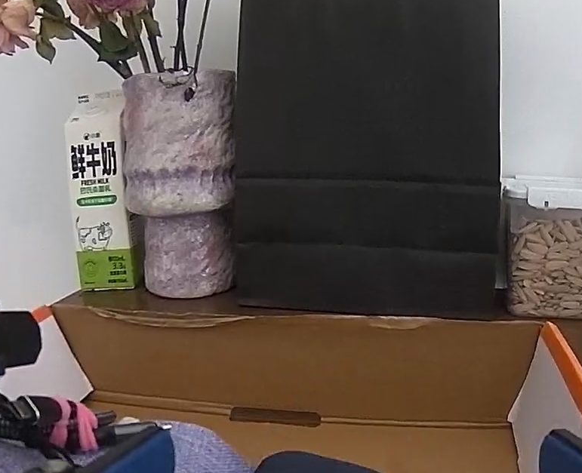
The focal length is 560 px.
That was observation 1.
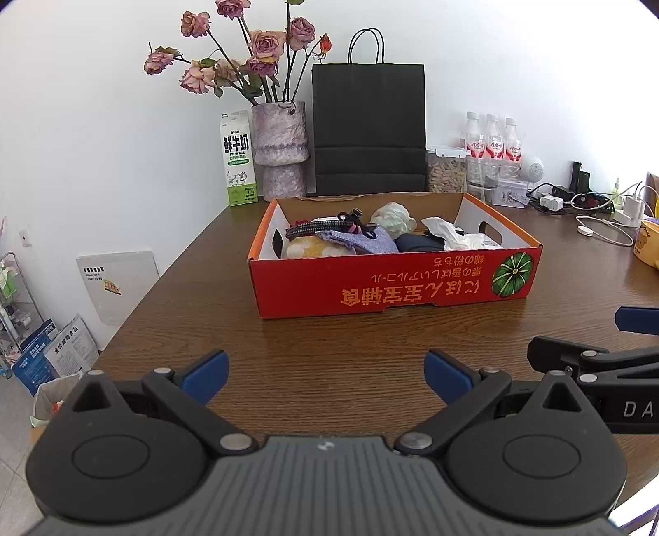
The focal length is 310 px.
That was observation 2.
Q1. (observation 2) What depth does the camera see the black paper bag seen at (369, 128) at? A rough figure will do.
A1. The depth is 63 cm.

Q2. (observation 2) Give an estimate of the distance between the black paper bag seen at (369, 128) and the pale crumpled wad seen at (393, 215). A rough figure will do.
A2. 30 cm or so.

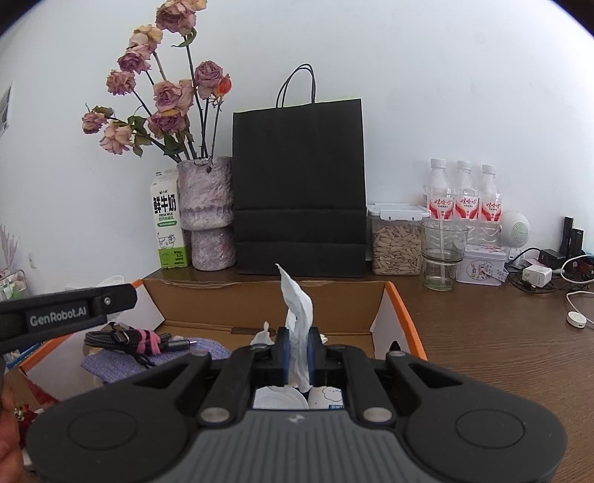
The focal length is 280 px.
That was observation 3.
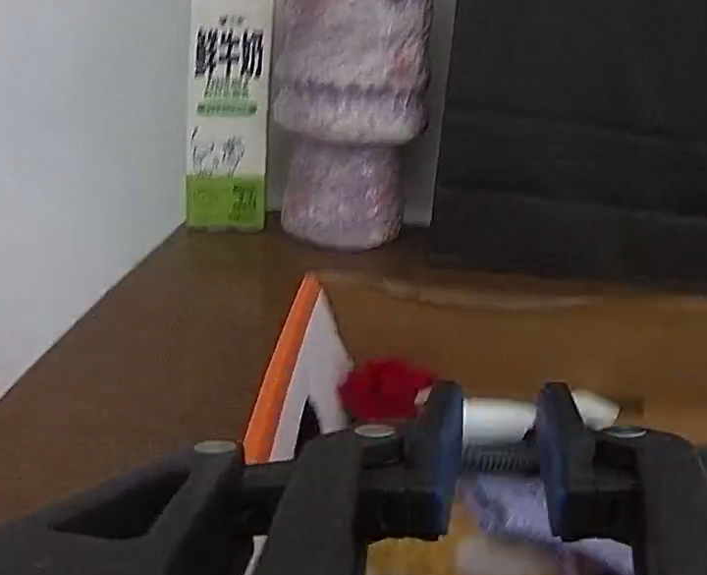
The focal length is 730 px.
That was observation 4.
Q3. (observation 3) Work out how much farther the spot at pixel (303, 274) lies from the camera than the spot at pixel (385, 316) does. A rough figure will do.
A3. 25 cm, approximately.

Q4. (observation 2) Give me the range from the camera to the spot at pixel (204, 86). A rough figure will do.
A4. About 50 cm.

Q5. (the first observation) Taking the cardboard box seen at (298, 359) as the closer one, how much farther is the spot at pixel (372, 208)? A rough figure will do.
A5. It's 18 cm farther away.

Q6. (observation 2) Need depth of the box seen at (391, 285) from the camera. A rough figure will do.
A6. 31 cm from the camera.

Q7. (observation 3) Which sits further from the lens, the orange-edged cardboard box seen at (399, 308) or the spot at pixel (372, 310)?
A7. The spot at pixel (372, 310), by depth.

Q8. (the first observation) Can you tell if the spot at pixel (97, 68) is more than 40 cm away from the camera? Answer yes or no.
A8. yes

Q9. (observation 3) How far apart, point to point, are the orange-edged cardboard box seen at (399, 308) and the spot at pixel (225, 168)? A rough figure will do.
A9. Around 45 cm.

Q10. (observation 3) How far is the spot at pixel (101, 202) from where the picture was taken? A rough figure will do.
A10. Roughly 73 cm from the viewpoint.

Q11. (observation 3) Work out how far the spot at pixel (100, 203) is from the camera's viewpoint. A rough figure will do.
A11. It's about 73 cm away.

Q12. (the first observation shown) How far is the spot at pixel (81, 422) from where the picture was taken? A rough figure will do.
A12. 22 cm from the camera.

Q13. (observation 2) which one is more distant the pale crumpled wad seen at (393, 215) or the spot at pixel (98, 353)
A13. That's the spot at pixel (98, 353).

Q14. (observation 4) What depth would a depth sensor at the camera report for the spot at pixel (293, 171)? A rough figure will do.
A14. The camera is 63 cm from the spot at pixel (293, 171).

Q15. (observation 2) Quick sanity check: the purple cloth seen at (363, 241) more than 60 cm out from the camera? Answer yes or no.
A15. no

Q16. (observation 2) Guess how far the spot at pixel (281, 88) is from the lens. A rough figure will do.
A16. Approximately 61 cm.

